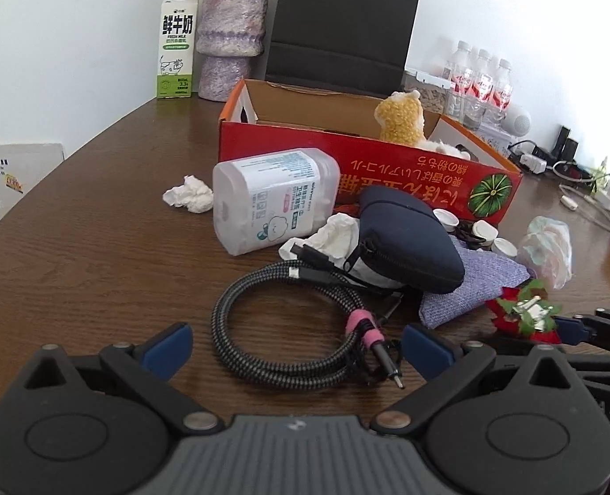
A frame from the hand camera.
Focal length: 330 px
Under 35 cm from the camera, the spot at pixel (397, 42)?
Nope.
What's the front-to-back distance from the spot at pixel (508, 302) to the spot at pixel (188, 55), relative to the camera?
About 35.3 cm.
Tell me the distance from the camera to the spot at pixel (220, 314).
About 17.4 cm.
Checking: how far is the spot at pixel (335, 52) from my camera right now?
About 52.9 cm.
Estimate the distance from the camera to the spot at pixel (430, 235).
About 20.2 cm.
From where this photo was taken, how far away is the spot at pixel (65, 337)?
About 15.2 cm.
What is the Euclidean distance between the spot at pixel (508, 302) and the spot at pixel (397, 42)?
About 52.7 cm.
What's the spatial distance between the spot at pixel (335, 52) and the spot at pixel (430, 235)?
About 48.0 cm.
